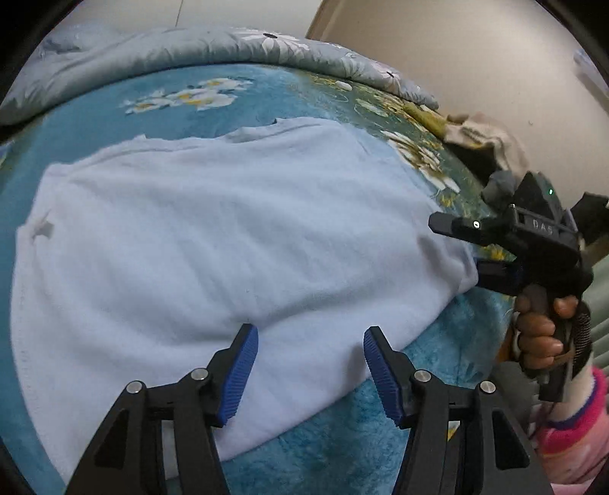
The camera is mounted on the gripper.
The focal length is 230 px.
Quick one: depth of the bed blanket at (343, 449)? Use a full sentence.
From the lens, the bed blanket at (343, 449) is about 0.11 m away.
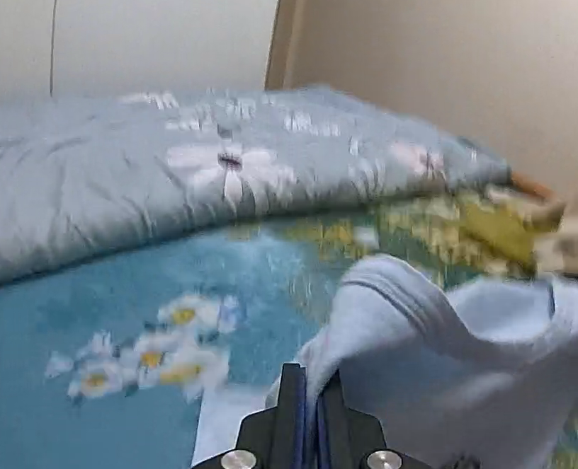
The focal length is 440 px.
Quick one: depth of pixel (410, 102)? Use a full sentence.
From the lens, pixel (410, 102) is about 2.69 m away.
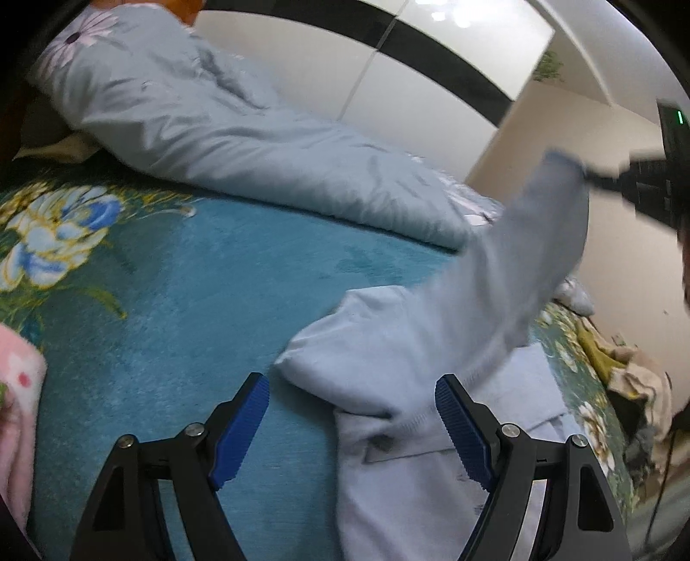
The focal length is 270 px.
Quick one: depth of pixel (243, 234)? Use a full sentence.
From the lens, pixel (243, 234) is about 0.26 m away.
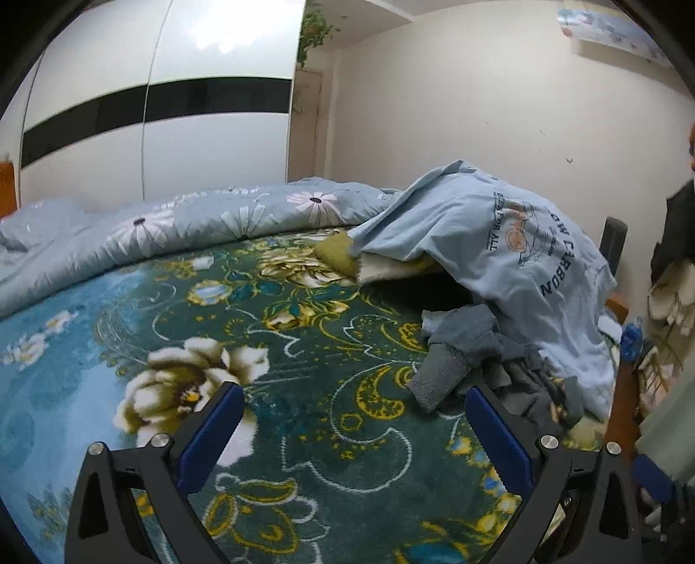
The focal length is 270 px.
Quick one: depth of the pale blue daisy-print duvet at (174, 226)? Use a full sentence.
From the lens, the pale blue daisy-print duvet at (174, 226) is about 0.47 m away.
